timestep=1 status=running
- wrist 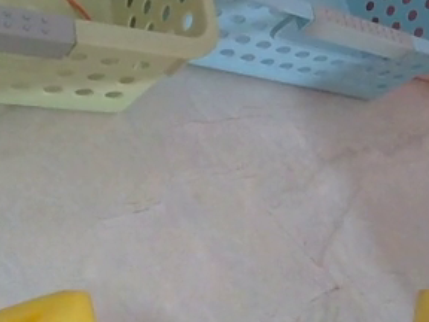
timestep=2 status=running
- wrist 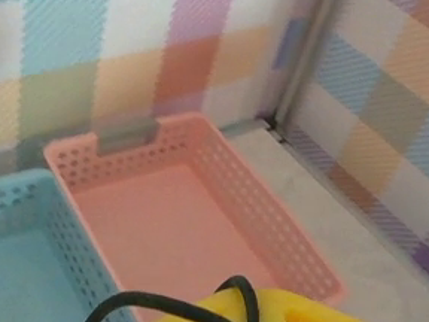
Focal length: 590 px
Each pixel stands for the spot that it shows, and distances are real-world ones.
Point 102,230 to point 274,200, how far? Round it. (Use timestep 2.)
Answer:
roughly 20 cm
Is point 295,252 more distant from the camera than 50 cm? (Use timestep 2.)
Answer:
yes
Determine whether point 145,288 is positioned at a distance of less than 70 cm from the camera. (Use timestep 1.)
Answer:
yes
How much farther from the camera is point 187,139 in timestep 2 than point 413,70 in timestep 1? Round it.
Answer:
37 cm
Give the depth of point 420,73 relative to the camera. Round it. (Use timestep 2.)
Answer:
roughly 74 cm
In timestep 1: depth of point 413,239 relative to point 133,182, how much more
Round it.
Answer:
roughly 10 cm
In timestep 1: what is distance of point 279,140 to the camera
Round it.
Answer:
roughly 36 cm
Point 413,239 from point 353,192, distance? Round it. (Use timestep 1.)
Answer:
roughly 5 cm
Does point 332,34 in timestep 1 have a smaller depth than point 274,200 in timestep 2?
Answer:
yes
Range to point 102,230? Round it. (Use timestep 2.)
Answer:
roughly 68 cm
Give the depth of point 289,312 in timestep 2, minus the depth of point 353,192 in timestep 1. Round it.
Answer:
-29 cm
